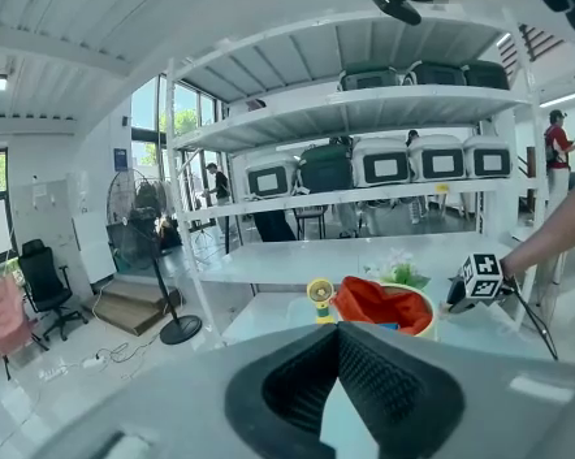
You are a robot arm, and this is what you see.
Q1. State how much farther from the camera point x=488, y=212 is than point x=494, y=252. (Unit: cm)
A1. 26

Q2. How far into the scene is the bucket at x=384, y=306, counting from the camera? (Unit: cm)
A2. 37

Q3. What's the z-distance of point x=431, y=124 from the camera? (Unit: cm)
A3. 100

Q4. Would point x=301, y=262 be more than 87 cm from the camera in this shot?
A4. Yes.

